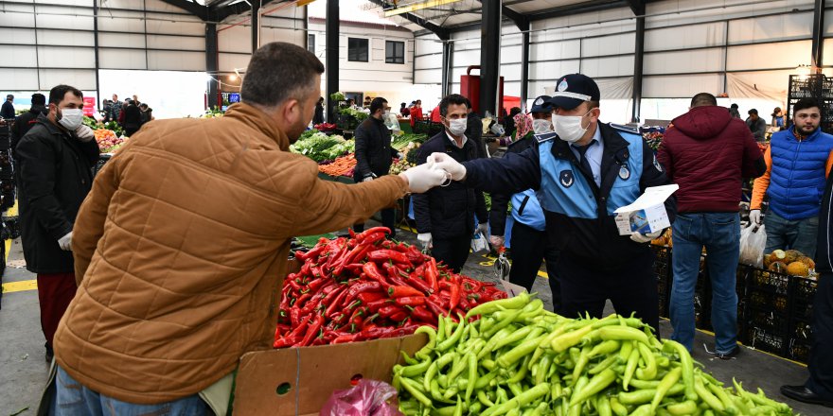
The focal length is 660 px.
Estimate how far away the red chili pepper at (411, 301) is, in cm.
348.2
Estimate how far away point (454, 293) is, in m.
3.60
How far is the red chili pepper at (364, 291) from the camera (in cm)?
361.3
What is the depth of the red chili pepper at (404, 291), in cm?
352.9
